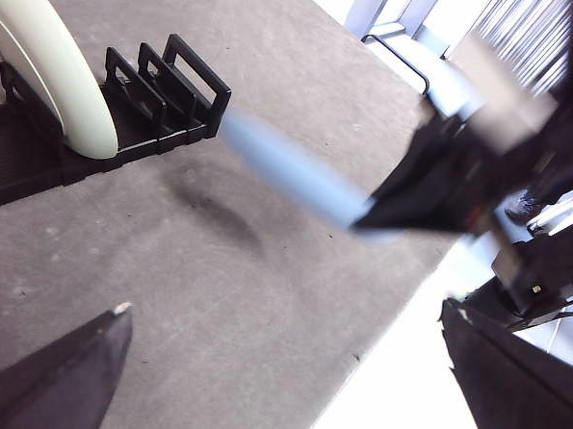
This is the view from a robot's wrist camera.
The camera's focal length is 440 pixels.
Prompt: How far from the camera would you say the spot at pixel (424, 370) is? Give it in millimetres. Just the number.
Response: 507

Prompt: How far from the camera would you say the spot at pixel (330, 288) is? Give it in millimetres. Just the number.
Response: 520

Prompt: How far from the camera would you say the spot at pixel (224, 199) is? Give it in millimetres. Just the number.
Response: 538

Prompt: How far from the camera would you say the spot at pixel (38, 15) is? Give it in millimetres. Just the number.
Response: 324

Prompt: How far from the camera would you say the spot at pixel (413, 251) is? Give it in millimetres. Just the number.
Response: 628

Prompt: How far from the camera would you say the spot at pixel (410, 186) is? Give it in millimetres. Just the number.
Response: 333

